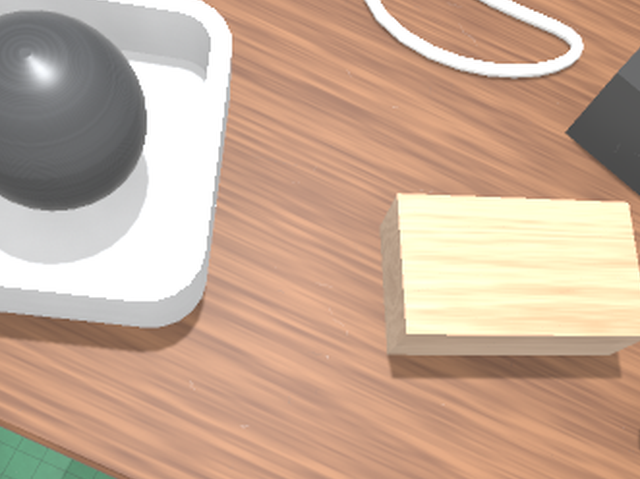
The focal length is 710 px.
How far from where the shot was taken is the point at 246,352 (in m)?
0.27

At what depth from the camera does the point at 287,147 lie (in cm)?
30.8

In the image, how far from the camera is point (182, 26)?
0.29m

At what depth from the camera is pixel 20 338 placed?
10.26 inches

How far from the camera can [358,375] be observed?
0.27 meters

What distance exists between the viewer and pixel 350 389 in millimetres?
270

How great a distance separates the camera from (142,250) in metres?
0.28

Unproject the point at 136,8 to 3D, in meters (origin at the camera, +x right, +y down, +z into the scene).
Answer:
(-0.071, -0.087, 0.288)

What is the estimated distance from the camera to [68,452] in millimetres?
248

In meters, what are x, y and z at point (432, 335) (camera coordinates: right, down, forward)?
(0.040, 0.035, 0.253)

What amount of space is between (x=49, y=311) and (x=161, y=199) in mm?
62
